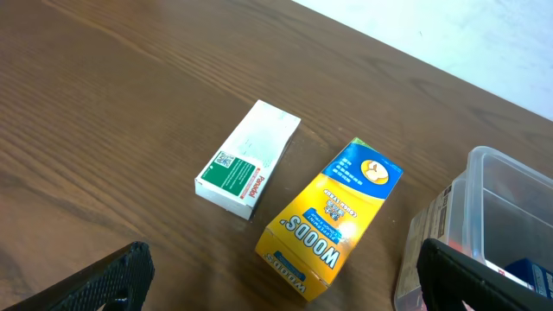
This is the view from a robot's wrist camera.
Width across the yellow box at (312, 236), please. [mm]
55 millimetres.
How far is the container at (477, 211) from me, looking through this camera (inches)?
6.8 inches.
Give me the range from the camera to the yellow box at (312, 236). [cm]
19.8 centimetres.
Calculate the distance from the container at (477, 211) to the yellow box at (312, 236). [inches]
4.2 inches.
